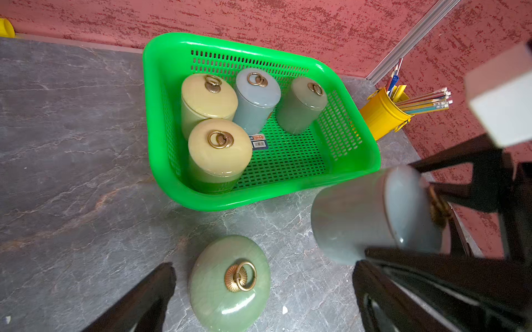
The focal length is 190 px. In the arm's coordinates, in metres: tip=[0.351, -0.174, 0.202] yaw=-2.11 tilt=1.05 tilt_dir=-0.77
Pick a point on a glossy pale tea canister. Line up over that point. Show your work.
Glossy pale tea canister: at (209, 100)
Going straight down, the gripper lands at: (224, 276)
Offset right in the picture ≈ -0.043 m
Offset up in the picture ≈ 0.193 m
Picture right, in the arm's axes = (cos(yaw), sin(yaw)) = (cos(-2.11), sin(-2.11)) = (-0.513, -0.858)
Picture up, in the arm's axes = (-sin(yaw), cos(yaw)) = (0.858, -0.513)
Move = offset right × picture right + offset up × picture up = -0.043 × (-0.513, -0.858) + 0.193 × (0.858, -0.513) = (0.188, -0.062) m
Goal = tip + move = (0.351, -0.174) + (0.188, -0.062) = (0.539, -0.236) m
Distance to move = √(0.188² + (-0.062)²) = 0.198 m
Lined up before the move (within 0.02 m)? 0.198 ≥ 0.02, so no
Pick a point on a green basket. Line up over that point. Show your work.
Green basket: at (333, 153)
Going straight down, the gripper lands at: (224, 276)
Offset right in the picture ≈ 0.233 m
Offset up in the picture ≈ 0.228 m
Picture right, in the arm's axes = (cos(yaw), sin(yaw)) = (cos(-2.11), sin(-2.11)) = (-0.513, -0.858)
Picture up, in the arm's axes = (-sin(yaw), cos(yaw)) = (0.858, -0.513)
Move = offset right × picture right + offset up × picture up = 0.233 × (-0.513, -0.858) + 0.228 × (0.858, -0.513) = (0.076, -0.317) m
Goal = tip + move = (0.351, -0.174) + (0.076, -0.317) = (0.427, -0.491) m
Distance to move = √(0.076² + (-0.317)²) = 0.326 m
Lined up before the move (within 0.02 m)? 0.326 ≥ 0.02, so no
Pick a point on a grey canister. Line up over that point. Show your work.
Grey canister: at (303, 103)
Going straight down, the gripper lands at: (224, 276)
Offset right in the picture ≈ 0.119 m
Offset up in the picture ≈ 0.263 m
Picture right, in the arm's axes = (cos(yaw), sin(yaw)) = (cos(-2.11), sin(-2.11)) = (-0.513, -0.858)
Picture up, in the arm's axes = (-sin(yaw), cos(yaw)) = (0.858, -0.513)
Move = offset right × picture right + offset up × picture up = 0.119 × (-0.513, -0.858) + 0.263 × (0.858, -0.513) = (0.165, -0.237) m
Goal = tip + move = (0.351, -0.174) + (0.165, -0.237) = (0.516, -0.411) m
Distance to move = √(0.165² + (-0.237)²) = 0.289 m
Lined up before the move (within 0.02 m)? 0.289 ≥ 0.02, so no
